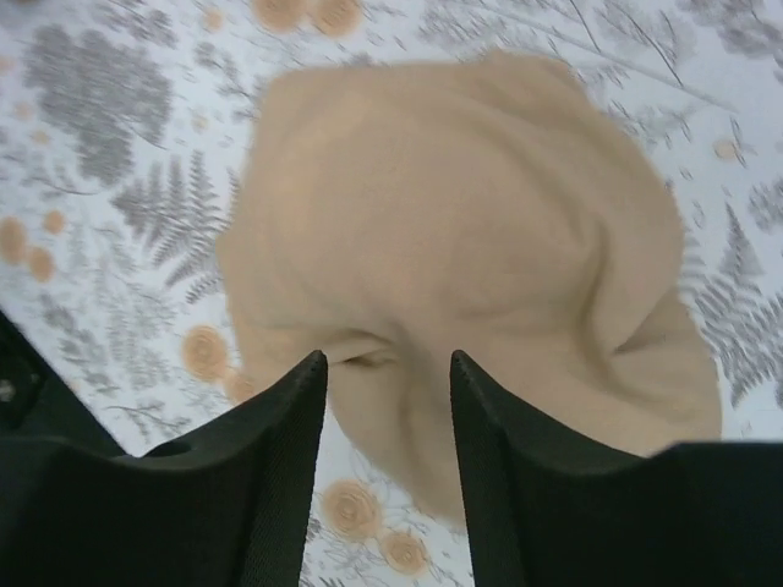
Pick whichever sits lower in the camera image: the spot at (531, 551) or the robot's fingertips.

In the camera image, the spot at (531, 551) appears lower than the robot's fingertips.

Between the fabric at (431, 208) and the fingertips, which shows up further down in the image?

In the image, the fingertips appear further down.

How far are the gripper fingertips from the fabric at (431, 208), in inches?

I estimate 3.7 inches.

